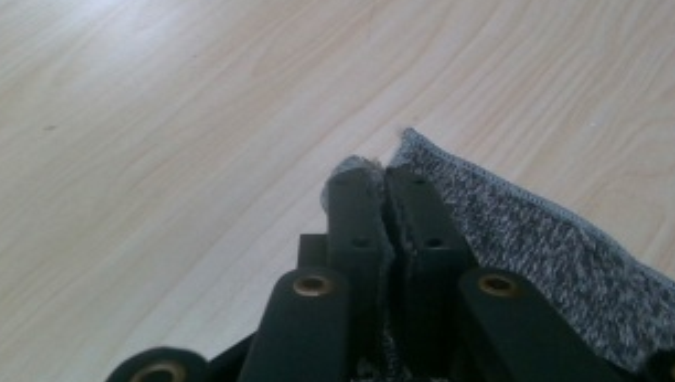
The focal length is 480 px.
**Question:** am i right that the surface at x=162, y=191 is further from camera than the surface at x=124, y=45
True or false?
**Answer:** False.

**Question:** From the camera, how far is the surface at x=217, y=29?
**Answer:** 0.247 meters.

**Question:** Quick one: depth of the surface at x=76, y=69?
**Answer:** 0.230 meters.

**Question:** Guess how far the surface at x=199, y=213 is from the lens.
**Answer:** 0.203 meters.

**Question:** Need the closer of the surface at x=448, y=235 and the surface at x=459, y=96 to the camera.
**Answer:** The surface at x=448, y=235.

